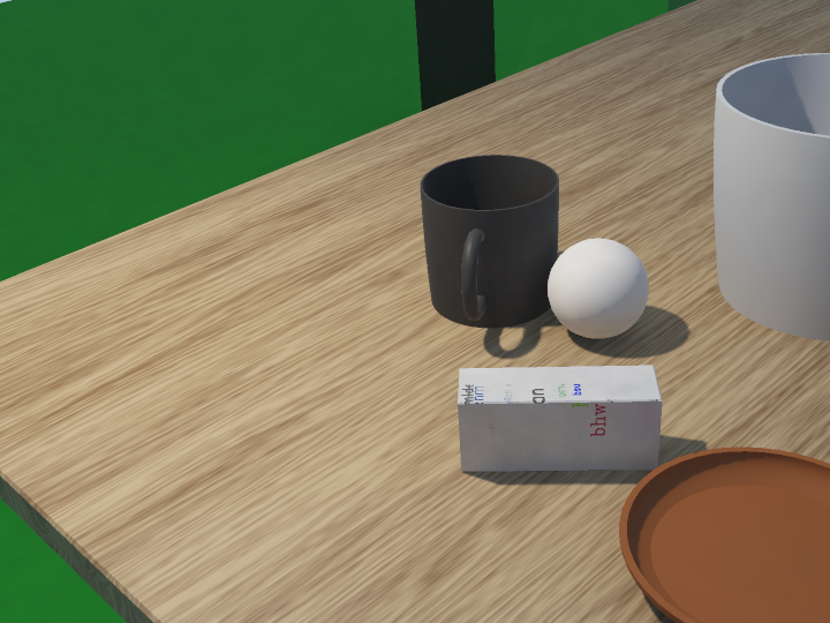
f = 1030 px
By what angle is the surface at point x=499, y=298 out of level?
87 degrees
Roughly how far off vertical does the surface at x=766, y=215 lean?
4 degrees
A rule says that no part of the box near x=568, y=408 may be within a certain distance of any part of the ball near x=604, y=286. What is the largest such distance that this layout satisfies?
8 cm
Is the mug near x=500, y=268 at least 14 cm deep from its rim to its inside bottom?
no
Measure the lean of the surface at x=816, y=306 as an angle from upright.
8 degrees
